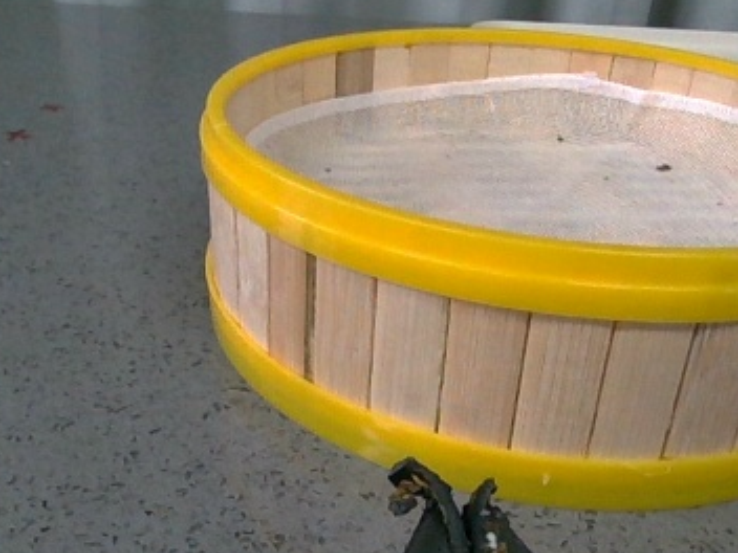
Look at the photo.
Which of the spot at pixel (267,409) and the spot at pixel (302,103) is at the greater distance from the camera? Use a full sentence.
Looking at the spot at pixel (267,409) and the spot at pixel (302,103), the one further back is the spot at pixel (302,103).

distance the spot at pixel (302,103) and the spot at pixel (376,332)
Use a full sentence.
From the spot at pixel (302,103) to the spot at pixel (376,332) it is 15.7 centimeters.

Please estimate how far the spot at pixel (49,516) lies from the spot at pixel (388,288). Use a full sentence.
The spot at pixel (49,516) and the spot at pixel (388,288) are 9.3 centimeters apart.

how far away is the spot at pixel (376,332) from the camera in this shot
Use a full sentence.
In this image, the depth of the spot at pixel (376,332) is roughly 19.2 centimeters.

